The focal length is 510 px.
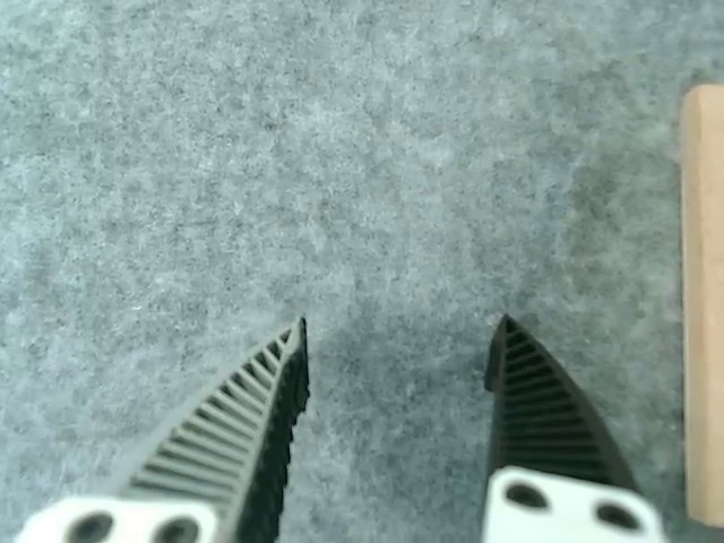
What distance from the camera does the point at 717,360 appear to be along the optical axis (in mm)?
134

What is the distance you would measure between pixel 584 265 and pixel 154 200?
5.42 inches

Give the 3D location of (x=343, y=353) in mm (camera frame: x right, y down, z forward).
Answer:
(-6, 24, 155)

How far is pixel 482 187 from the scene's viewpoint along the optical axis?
16.1 centimetres

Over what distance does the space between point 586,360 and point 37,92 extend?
0.666 feet

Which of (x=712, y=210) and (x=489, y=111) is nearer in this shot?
(x=712, y=210)

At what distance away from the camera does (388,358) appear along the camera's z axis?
154 millimetres

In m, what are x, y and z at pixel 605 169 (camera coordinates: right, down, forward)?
(0.076, -0.032, 0.159)

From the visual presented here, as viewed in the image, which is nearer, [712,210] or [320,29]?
[712,210]

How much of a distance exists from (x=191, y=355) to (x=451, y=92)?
119 millimetres

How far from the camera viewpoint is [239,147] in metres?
0.170

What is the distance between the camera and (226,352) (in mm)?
157

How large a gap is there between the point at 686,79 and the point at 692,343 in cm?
8.4

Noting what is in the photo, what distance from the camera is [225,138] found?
0.171 metres

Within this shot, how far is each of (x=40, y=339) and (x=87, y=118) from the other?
7.6cm

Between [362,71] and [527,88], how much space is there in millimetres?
54

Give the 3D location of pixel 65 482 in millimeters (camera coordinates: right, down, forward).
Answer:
(-89, 63, 154)

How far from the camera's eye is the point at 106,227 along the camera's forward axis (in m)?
0.168

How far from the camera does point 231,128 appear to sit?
0.172 m

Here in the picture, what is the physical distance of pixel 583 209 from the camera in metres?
0.157

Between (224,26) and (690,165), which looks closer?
(690,165)
